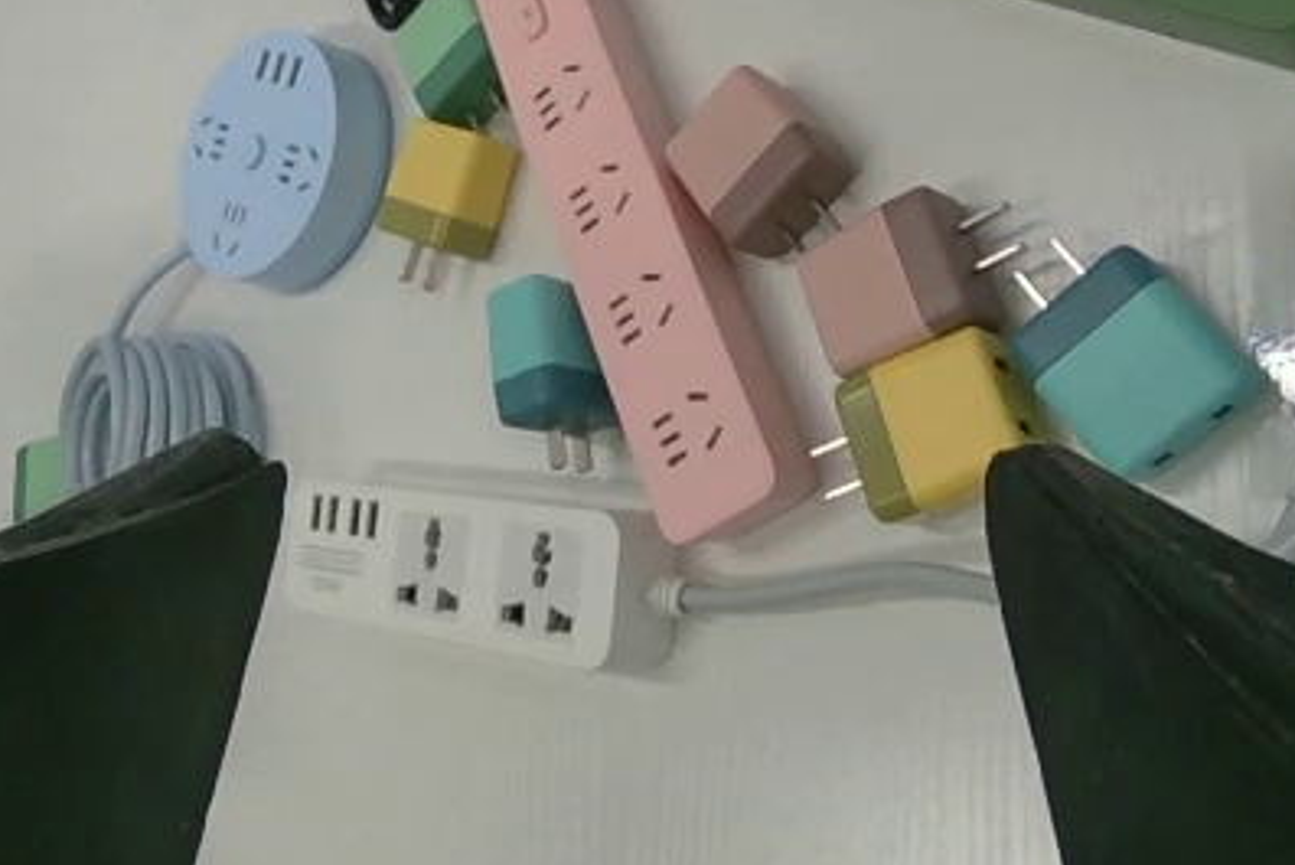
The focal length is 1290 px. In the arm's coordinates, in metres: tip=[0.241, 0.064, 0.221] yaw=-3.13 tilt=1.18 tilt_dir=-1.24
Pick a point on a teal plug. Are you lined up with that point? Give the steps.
Teal plug: at (1133, 367)
Going straight down, the gripper lands at: (1173, 510)
Offset right in the picture: about 0.000 m
Offset up in the picture: about 0.033 m
Picture right, in the arm's axes = (cos(yaw), sin(yaw)) = (cos(-3.13), sin(-3.13)) = (-1.000, -0.012)
Picture up, in the arm's axes = (-sin(yaw), cos(yaw)) = (0.012, -1.000)
Move = offset right * picture right + offset up * picture up = 0.000 * (-1.000, -0.012) + 0.033 * (0.012, -1.000) = (0.000, -0.033) m
Target = tip + move = (0.241, 0.064) + (0.000, -0.033) = (0.241, 0.031) m
Distance to move = sqrt(0.000^2 + (-0.033)^2) = 0.033 m
Lined up (within 0.02 m)? 0.033 >= 0.02, so no
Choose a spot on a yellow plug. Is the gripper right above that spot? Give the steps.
Yellow plug: at (451, 177)
Going straight down, the gripper lands at: (1173, 510)
Offset right in the picture: about -0.236 m
Offset up in the picture: about 0.122 m
Picture right, in the arm's axes = (cos(yaw), sin(yaw)) = (cos(-3.13), sin(-3.13)) = (-1.000, -0.012)
Picture up, in the arm's axes = (-sin(yaw), cos(yaw)) = (0.012, -1.000)
Move = offset right * picture right + offset up * picture up = -0.236 * (-1.000, -0.012) + 0.122 * (0.012, -1.000) = (0.237, -0.119) m
Target = tip + move = (0.241, 0.064) + (0.237, -0.119) = (0.478, -0.055) m
Distance to move = sqrt(0.237^2 + (-0.119)^2) = 0.265 m
Lined up (within 0.02 m)? 0.265 >= 0.02, so no
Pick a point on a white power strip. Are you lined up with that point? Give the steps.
White power strip: at (533, 579)
Going straight down, the gripper lands at: (1173, 510)
Offset right in the picture: about -0.186 m
Offset up in the picture: about -0.019 m
Picture right, in the arm's axes = (cos(yaw), sin(yaw)) = (cos(-3.13), sin(-3.13)) = (-1.000, -0.012)
Picture up, in the arm's axes = (-sin(yaw), cos(yaw)) = (0.012, -1.000)
Move = offset right * picture right + offset up * picture up = -0.186 * (-1.000, -0.012) + (-0.019) * (0.012, -1.000) = (0.186, 0.021) m
Target = tip + move = (0.241, 0.064) + (0.186, 0.021) = (0.427, 0.085) m
Distance to move = sqrt(0.186^2 + 0.021^2) = 0.187 m
Lined up (within 0.02 m)? 0.187 >= 0.02, so no
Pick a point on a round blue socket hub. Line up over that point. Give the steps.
Round blue socket hub: at (285, 168)
Going straight down, the gripper lands at: (1173, 510)
Offset right in the picture: about -0.327 m
Offset up in the picture: about 0.141 m
Picture right, in the arm's axes = (cos(yaw), sin(yaw)) = (cos(-3.13), sin(-3.13)) = (-1.000, -0.012)
Picture up, in the arm's axes = (-sin(yaw), cos(yaw)) = (0.012, -1.000)
Move = offset right * picture right + offset up * picture up = -0.327 * (-1.000, -0.012) + 0.141 * (0.012, -1.000) = (0.329, -0.137) m
Target = tip + move = (0.241, 0.064) + (0.329, -0.137) = (0.570, -0.073) m
Distance to move = sqrt(0.329^2 + (-0.137)^2) = 0.356 m
Already lined up (within 0.02 m)? 0.356 >= 0.02, so no
